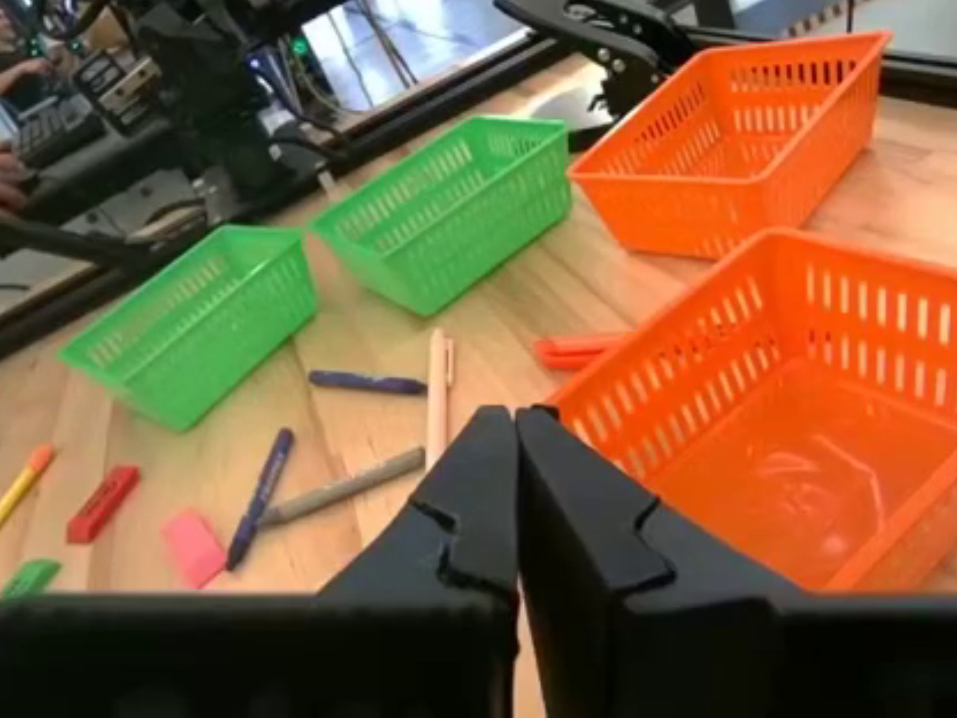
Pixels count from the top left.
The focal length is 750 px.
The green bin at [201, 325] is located thirty-seven centimetres from the end effector's fingertips.
